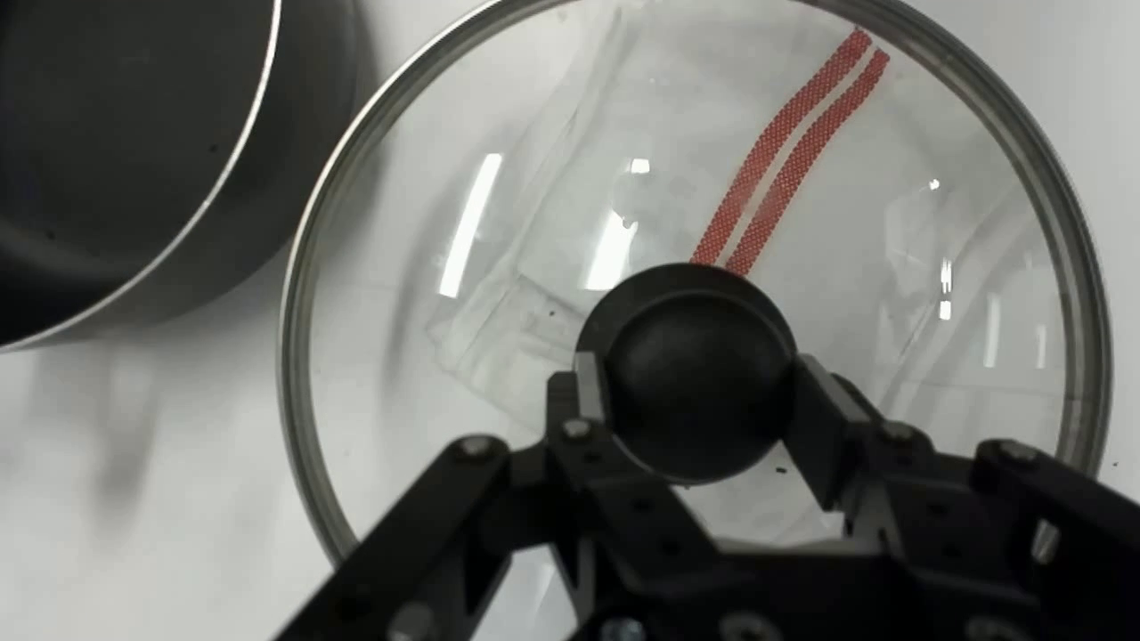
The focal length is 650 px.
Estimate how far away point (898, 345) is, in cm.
28.6
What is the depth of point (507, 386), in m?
0.294
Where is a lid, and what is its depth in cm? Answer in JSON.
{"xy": [773, 139], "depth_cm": 28.1}
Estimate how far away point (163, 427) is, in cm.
31.8
